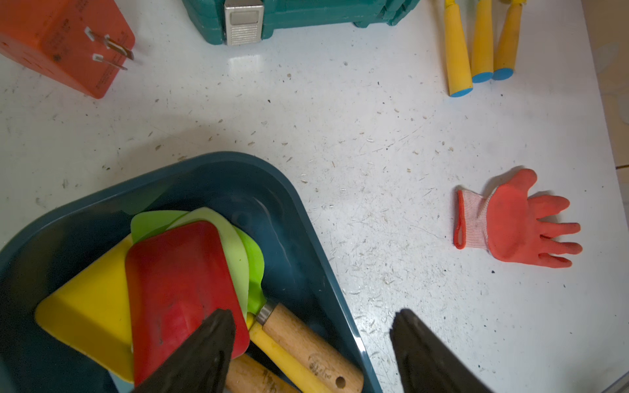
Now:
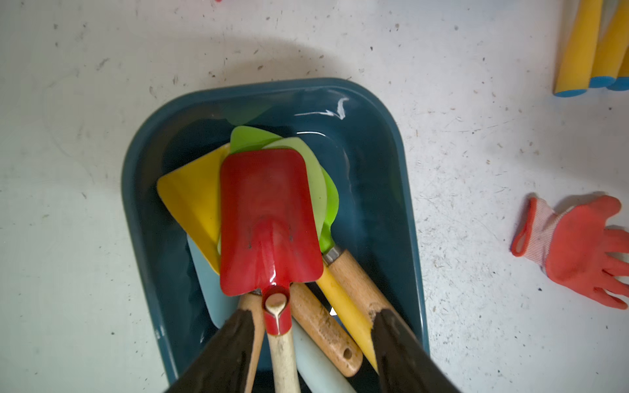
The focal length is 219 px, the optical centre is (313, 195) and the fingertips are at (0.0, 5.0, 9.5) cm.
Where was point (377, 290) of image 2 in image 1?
[314, 338]
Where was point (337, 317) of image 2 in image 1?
[286, 377]
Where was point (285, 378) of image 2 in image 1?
out of view
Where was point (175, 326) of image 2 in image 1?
out of view
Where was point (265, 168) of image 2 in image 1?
[172, 249]
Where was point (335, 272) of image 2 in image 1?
[269, 332]
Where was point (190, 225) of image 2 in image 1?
[89, 342]
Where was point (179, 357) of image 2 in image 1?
out of view
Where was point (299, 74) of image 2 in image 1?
[200, 142]
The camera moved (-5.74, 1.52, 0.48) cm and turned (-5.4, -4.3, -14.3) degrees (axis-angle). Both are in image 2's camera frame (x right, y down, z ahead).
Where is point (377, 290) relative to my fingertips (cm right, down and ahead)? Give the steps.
Match in image 1: (314, 338)
Lens distortion: small
Corrected for the turn = (314, 338) rotated by (5.4, 4.3, 14.3) degrees = (299, 308)
Disparity in x = 299 - 377 = -78 px
Pixels from centre = 299 - 313 = -14 px
Depth = (focal length × move right - pixels from centre × move ahead) / disparity = (219 × (-5.74) - (-14) × 0.48) / (-78) = (-1257.06 - (-6.72)) / (-78) = -1250.34 / (-78) = 16.0 cm
Right of the camera ≈ 4.7 cm
Down from the camera ≈ 6.5 cm
Offset = (right, down, depth) - fingertips = (4.7, 6.5, 16.0) - (0.0, 5.0, 9.5) = (4.7, 1.5, 6.5) cm
If I closed now, would that point be between the fingertips? no
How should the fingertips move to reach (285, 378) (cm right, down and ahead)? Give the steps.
Match in image 1: out of view, so can't triangulate
Depth by eye ≈ 14.5 cm
Right of the camera ≈ -1.9 cm
Down from the camera ≈ 11.4 cm
Offset = (right, down, depth) - fingertips = (-1.9, 11.4, 14.5) - (0.0, 5.0, 9.5) = (-1.9, 6.4, 5.0) cm
If I closed now, would that point be between the fingertips? no
